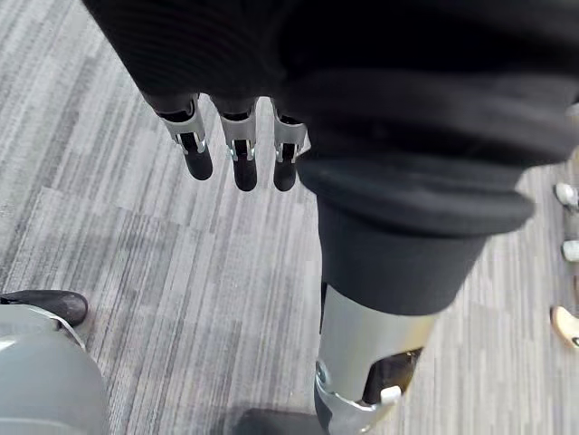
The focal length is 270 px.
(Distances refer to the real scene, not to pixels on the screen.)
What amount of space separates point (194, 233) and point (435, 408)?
33.94 inches

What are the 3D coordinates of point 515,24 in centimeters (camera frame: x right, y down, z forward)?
(5.2, -4.8, 6.3)

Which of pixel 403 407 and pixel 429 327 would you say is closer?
pixel 429 327

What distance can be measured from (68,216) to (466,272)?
619 millimetres

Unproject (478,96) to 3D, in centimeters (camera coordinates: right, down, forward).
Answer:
(5.2, -3.7, 7.7)

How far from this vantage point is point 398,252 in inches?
4.50

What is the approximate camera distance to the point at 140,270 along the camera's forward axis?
534 millimetres

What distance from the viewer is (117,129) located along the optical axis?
1.817 ft

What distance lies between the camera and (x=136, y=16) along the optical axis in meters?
0.061

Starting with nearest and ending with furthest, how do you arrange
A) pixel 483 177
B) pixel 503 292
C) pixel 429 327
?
pixel 483 177, pixel 429 327, pixel 503 292

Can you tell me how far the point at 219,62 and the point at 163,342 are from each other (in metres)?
0.581

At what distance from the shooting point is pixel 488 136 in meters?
0.082

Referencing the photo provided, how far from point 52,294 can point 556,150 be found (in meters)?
0.622

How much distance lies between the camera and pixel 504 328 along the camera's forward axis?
1050 mm

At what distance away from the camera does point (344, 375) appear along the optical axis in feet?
0.531

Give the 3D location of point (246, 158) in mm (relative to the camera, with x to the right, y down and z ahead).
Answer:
(-37, -51, 202)

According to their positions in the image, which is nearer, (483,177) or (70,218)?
(483,177)

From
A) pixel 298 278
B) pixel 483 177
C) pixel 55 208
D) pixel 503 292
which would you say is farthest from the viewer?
pixel 503 292

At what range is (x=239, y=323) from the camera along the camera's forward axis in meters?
0.598

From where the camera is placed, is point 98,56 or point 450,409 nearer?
point 98,56

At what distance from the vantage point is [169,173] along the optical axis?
585 millimetres

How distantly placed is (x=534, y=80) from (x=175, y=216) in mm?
596

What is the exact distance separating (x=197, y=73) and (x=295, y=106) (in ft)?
0.118
